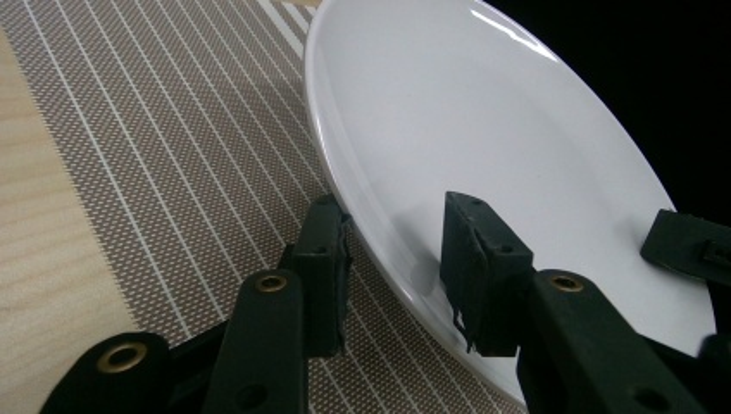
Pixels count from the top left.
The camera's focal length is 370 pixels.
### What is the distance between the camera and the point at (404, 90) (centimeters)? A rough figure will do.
16cm

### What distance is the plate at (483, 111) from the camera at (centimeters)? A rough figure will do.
18cm

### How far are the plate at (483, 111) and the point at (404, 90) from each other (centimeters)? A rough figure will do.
5cm

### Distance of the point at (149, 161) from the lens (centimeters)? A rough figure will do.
16cm

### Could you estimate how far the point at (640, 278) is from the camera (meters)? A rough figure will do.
0.17m

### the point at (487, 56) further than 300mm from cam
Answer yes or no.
No

